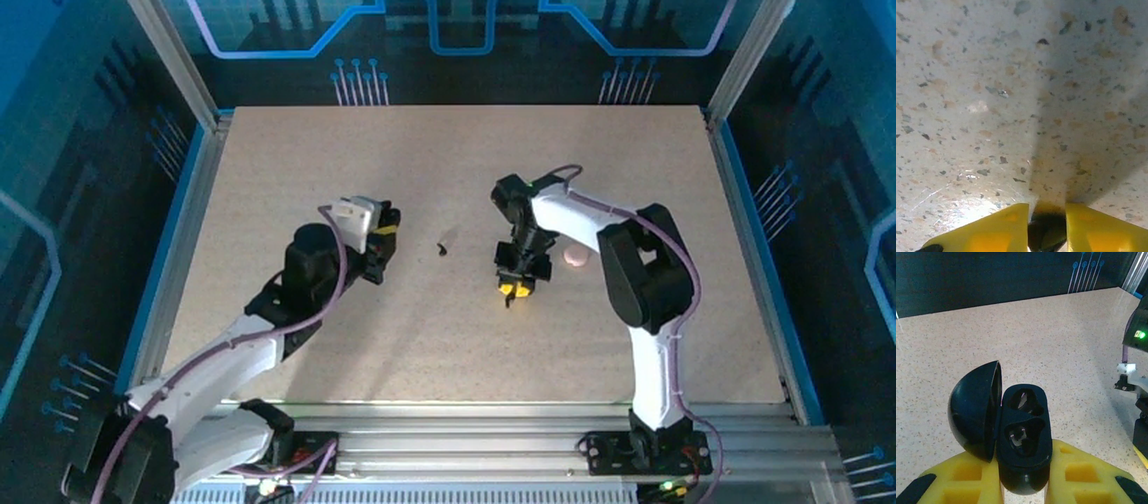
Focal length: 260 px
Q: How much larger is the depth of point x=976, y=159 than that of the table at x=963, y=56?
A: 23 mm.
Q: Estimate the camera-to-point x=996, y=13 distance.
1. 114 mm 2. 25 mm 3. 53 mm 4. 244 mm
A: 3.
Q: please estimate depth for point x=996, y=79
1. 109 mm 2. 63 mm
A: 2.
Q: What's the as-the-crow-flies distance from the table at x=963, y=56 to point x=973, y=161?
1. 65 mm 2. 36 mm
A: 2.
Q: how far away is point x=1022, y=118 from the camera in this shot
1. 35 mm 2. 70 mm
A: 2.
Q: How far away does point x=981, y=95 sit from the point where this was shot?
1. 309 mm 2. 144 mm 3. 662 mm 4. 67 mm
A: 4.
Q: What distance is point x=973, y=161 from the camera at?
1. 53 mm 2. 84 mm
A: 2.
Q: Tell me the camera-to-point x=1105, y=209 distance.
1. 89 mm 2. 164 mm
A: 1.
